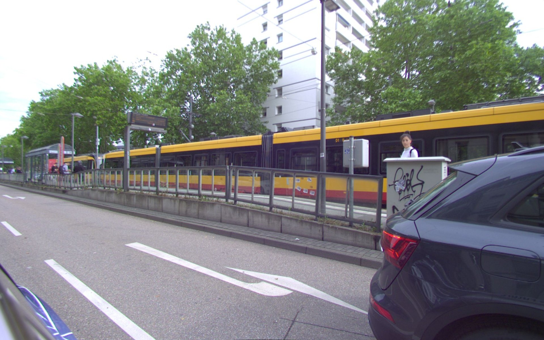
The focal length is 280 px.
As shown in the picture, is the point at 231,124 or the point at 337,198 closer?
the point at 337,198

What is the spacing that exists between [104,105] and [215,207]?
131 ft

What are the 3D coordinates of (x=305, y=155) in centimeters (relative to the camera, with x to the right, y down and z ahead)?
(208, -73, 1553)

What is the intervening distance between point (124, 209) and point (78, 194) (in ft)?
22.1

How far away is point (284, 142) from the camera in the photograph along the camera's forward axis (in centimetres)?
1341

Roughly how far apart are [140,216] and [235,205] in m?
3.98

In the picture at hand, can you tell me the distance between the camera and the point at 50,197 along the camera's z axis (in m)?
16.8

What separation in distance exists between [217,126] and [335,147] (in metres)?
27.9

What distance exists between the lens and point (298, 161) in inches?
611

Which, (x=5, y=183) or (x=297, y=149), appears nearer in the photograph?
(x=297, y=149)

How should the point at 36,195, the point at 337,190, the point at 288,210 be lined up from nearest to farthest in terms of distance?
the point at 288,210 → the point at 337,190 → the point at 36,195

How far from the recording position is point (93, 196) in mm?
13477

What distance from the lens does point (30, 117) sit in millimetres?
65795

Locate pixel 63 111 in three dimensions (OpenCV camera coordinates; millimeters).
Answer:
(-35193, -9698, 48800)

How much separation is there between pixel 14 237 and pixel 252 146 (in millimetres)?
10133

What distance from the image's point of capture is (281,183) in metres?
13.4

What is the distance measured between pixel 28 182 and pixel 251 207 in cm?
2757

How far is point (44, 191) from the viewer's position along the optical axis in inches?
792

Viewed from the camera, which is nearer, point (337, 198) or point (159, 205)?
point (159, 205)

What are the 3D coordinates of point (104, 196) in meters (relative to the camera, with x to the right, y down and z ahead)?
(-7.24, 1.17, 12.54)

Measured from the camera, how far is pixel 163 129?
12742 mm

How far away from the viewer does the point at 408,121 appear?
986 centimetres

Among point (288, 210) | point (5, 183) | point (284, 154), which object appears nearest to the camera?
point (288, 210)
